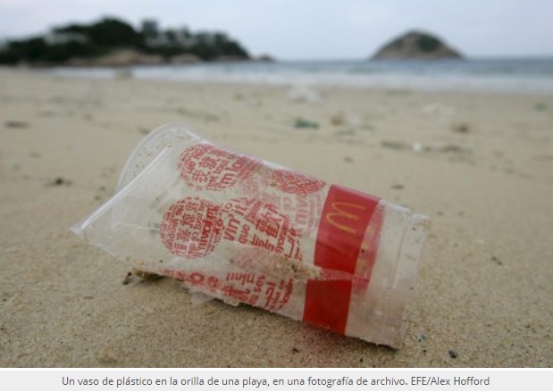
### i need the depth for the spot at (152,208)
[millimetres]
254mm.

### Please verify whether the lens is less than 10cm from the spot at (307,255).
No.

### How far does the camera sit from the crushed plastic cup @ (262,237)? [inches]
9.4in.

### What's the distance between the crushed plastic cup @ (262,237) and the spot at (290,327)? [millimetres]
49mm.

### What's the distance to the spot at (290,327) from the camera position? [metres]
0.261m.

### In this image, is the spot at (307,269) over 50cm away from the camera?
No.

